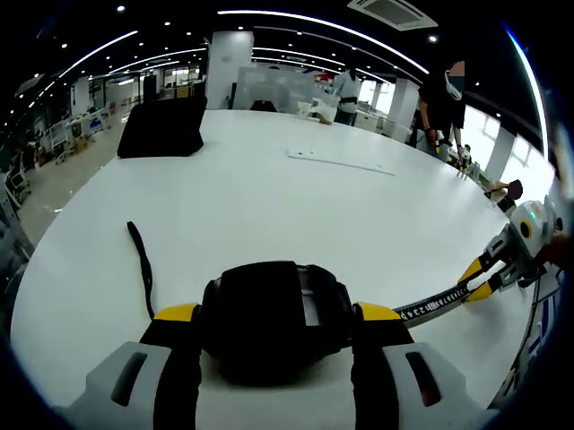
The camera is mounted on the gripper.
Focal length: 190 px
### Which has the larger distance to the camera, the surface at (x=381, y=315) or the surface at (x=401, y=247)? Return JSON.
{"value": "surface at (x=401, y=247)"}

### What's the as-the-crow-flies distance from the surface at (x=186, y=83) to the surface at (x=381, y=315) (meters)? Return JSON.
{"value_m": 5.916}

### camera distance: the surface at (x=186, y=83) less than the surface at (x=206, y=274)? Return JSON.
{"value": false}

